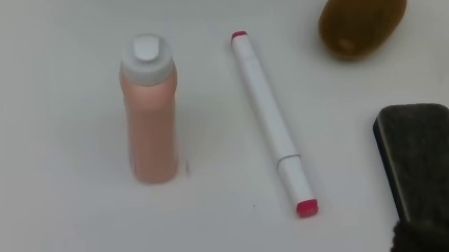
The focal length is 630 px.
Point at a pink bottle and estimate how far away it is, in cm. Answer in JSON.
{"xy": [149, 112], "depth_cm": 36.7}
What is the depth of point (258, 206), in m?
0.423
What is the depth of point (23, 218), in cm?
41.9
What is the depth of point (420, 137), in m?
0.430
